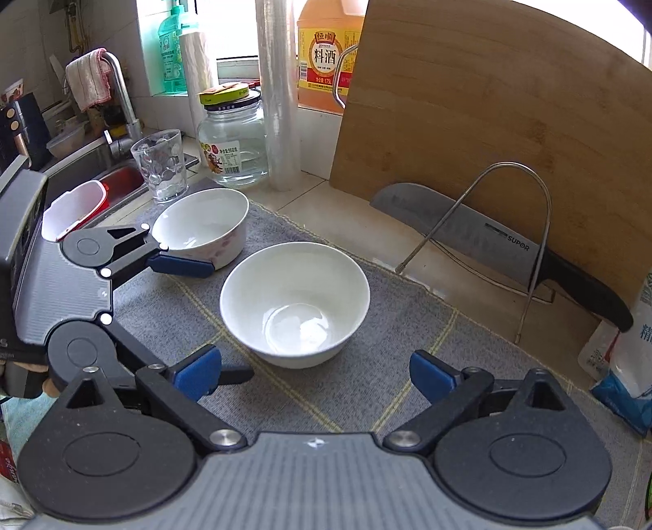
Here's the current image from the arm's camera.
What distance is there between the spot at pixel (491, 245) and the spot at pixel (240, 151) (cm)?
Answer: 34.0 cm
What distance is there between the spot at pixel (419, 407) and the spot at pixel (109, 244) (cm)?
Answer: 26.3 cm
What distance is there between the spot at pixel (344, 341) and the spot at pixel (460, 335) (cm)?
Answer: 13.1 cm
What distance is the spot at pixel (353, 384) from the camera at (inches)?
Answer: 9.0 in
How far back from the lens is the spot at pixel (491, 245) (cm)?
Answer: 24.2 cm
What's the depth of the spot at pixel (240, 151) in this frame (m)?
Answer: 0.392 m
